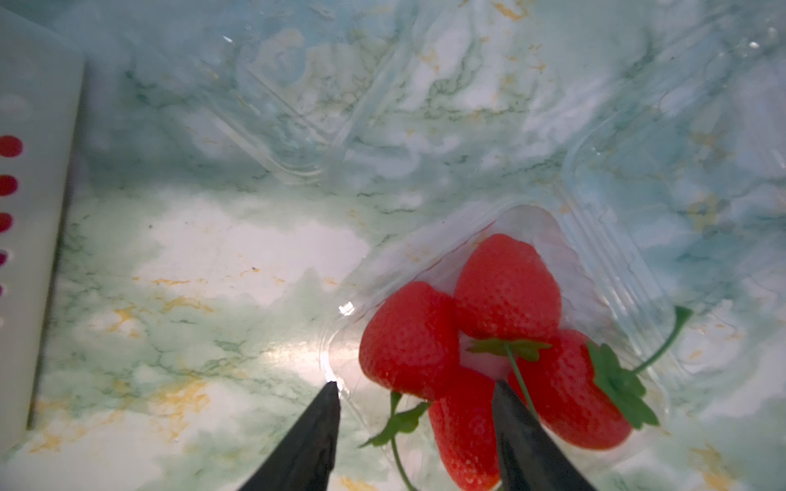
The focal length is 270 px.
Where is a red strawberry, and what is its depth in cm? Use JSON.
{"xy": [407, 356], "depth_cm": 9.9}
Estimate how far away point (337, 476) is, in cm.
13.8
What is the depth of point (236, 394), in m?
0.136
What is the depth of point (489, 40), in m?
0.119
